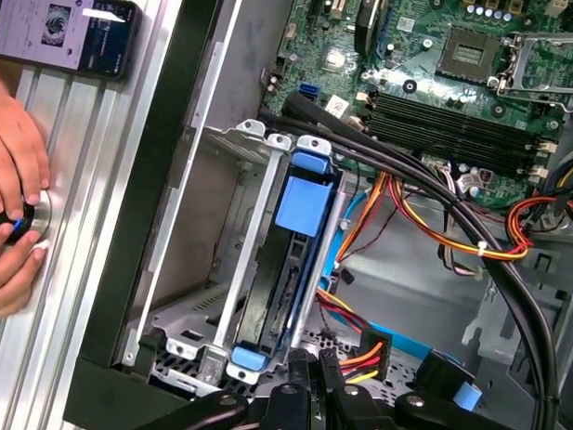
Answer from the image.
camera-to-spot at (502, 390) distance ... 25.9 centimeters
camera proximity the spot at (438, 21) vs the spot at (298, 102) ... the spot at (298, 102)
true distance the spot at (86, 287) to the spot at (168, 296) ... 17.9 centimeters
viewer distance to the spot at (168, 296) ... 25.1 centimeters
